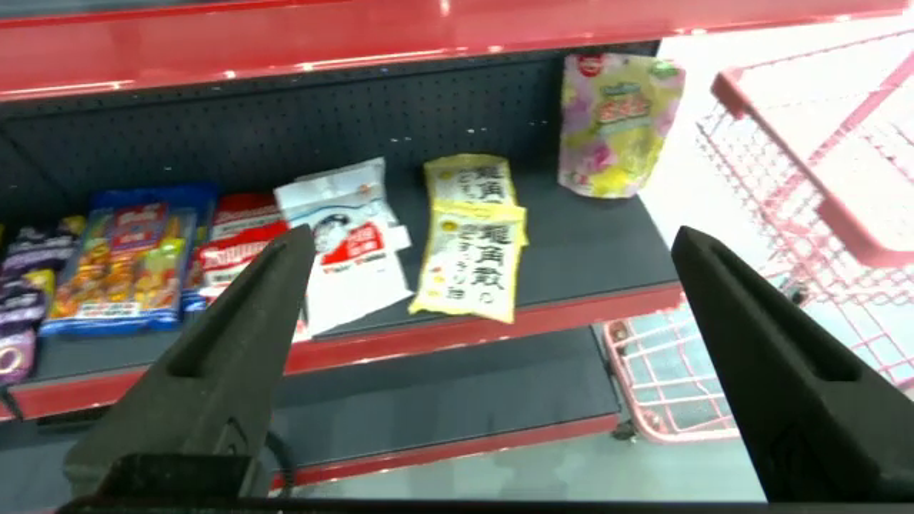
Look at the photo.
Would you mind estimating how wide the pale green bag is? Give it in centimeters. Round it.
15
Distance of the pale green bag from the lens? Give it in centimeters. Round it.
67
